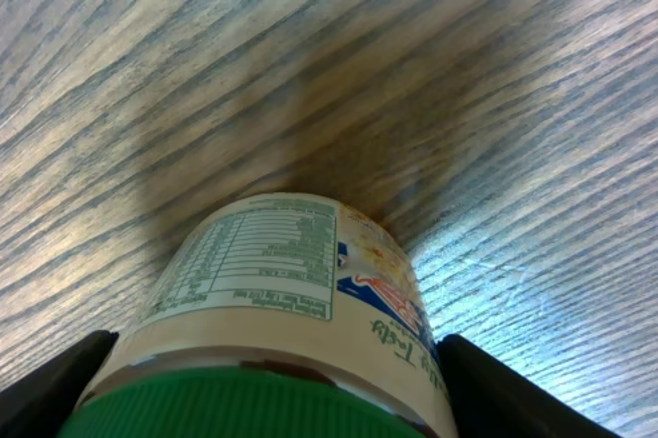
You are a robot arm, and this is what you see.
- the small round container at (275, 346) distance from viewpoint (millimetres): 62
- the small round container vertical alignment error from the gripper axis, hand camera (millimetres; positive means up): 25
